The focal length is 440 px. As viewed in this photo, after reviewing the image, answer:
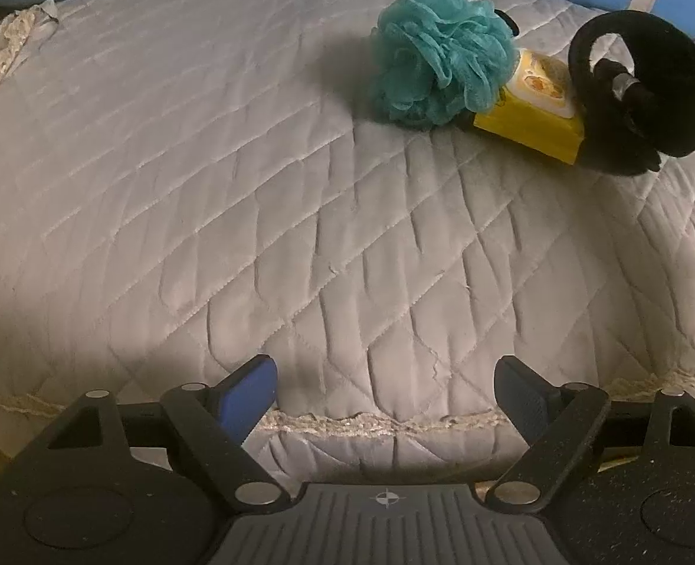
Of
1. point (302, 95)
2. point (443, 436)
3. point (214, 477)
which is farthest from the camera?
point (302, 95)

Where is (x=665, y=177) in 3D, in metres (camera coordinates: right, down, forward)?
(0.295, -0.096, 0.321)

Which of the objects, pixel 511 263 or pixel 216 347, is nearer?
pixel 216 347

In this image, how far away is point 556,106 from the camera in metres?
0.300

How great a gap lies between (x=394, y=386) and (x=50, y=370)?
0.222 m

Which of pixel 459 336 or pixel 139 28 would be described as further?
pixel 139 28

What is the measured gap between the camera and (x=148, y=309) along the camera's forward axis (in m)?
0.252

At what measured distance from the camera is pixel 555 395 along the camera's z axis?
9.9cm

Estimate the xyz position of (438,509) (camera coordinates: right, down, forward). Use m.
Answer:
(0.013, 0.034, 0.058)

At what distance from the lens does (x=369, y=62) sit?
368mm

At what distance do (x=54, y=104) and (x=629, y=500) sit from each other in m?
0.504

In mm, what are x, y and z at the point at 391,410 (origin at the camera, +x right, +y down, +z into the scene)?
(24, 72, 239)

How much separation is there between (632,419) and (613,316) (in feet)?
0.696

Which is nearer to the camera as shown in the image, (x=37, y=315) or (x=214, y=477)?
(x=214, y=477)

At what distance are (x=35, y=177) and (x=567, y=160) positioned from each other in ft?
1.461

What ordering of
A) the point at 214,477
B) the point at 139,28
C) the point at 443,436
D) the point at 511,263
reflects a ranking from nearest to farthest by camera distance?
the point at 214,477 → the point at 443,436 → the point at 511,263 → the point at 139,28

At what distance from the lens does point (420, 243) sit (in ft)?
0.910

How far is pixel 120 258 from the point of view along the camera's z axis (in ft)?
0.876

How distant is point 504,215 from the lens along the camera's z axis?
11.50 inches

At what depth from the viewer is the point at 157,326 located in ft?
0.816

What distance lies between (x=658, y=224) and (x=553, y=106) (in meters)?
0.132

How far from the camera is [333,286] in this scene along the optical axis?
261 millimetres

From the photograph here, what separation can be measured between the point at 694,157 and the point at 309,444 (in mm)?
444
